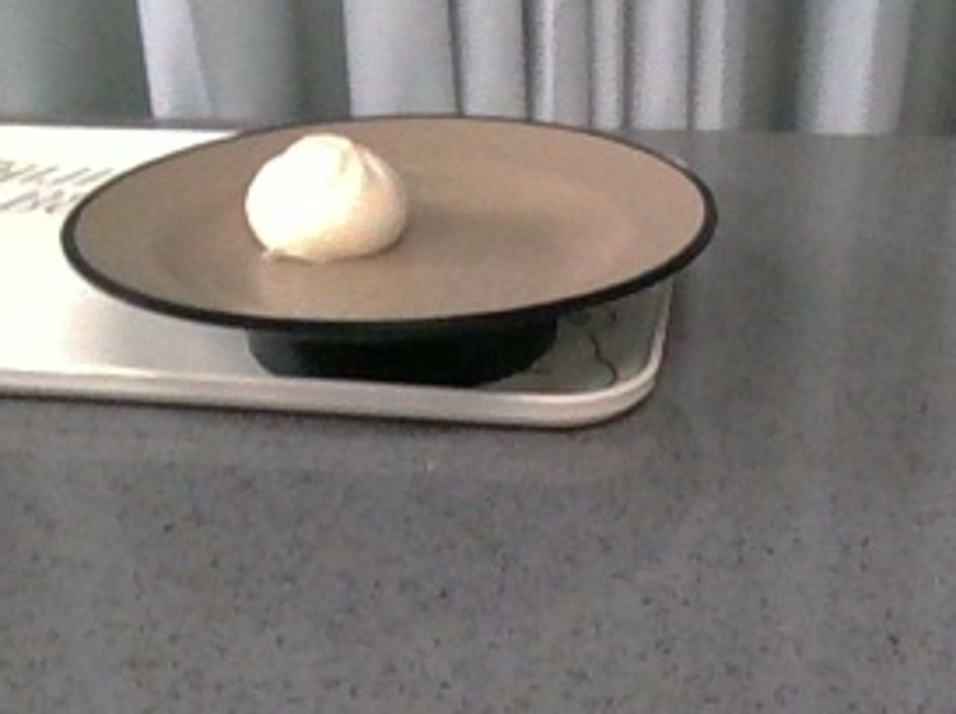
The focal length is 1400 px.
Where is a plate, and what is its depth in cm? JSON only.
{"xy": [537, 222], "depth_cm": 54.4}
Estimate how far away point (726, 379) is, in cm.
48.8
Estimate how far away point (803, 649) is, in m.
0.353
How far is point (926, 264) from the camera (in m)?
0.587
